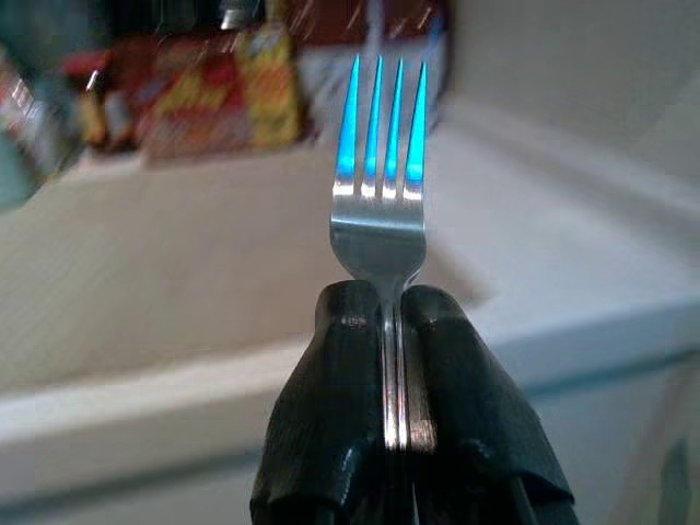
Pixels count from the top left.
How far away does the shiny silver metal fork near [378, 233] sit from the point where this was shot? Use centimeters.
About 12.1 centimeters.
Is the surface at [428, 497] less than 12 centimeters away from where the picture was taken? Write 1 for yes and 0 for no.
1
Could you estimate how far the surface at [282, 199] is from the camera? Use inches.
About 14.7 inches.
